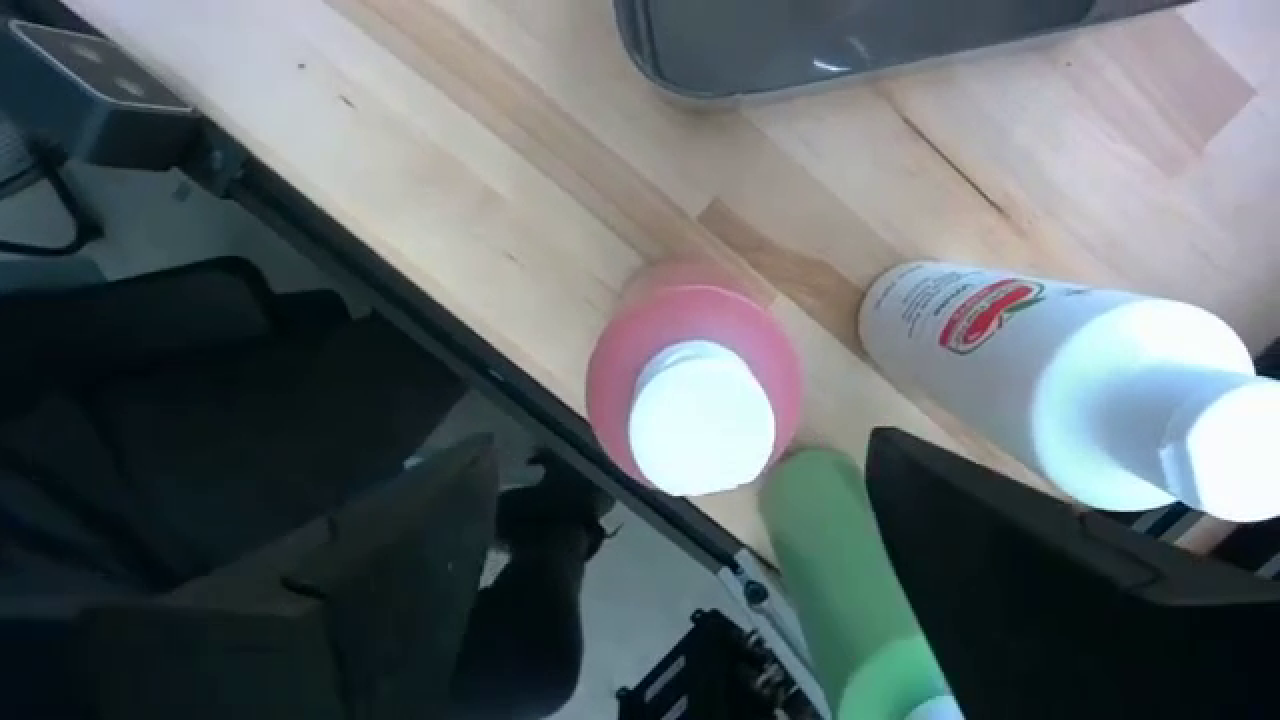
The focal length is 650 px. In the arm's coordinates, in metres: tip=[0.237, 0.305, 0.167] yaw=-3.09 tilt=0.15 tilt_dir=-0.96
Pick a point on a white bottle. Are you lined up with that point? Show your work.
White bottle: at (1059, 391)
Where the gripper would land: (701, 444)
Error right in the picture ~ 0.079 m
Error up in the picture ~ 0.004 m
Picture right, in the arm's axes = (cos(yaw), sin(yaw)) = (cos(-3.09), sin(-3.09)) = (-0.999, -0.052)
Picture up, in the arm's axes = (-sin(yaw), cos(yaw)) = (0.052, -0.999)
Move = error right * picture right + error up * picture up = 0.079 * (-0.999, -0.052) + 0.004 * (0.052, -0.999) = (-0.079, -0.008) m
Goal = tip + move = (0.237, 0.305) + (-0.079, -0.008) = (0.158, 0.297) m
Distance to move = sqrt((-0.079)**2 + (-0.008)**2) = 0.079 m
Lined up (within 0.02 m)? 0.079 >= 0.02, so no
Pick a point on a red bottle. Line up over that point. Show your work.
Red bottle: at (689, 391)
Where the gripper would land: (701, 444)
Error right in the picture ~ -0.002 m
Error up in the picture ~ 0.010 m
Picture right, in the arm's axes = (cos(yaw), sin(yaw)) = (cos(-3.09), sin(-3.09)) = (-0.999, -0.052)
Picture up, in the arm's axes = (-sin(yaw), cos(yaw)) = (0.052, -0.999)
Move = error right * picture right + error up * picture up = -0.002 * (-0.999, -0.052) + 0.010 * (0.052, -0.999) = (0.003, -0.010) m
Goal = tip + move = (0.237, 0.305) + (0.003, -0.010) = (0.240, 0.295) m
Distance to move = sqrt(0.003**2 + (-0.010)**2) = 0.010 m
Already lined up (within 0.02 m)? 0.010 < 0.02, so yes
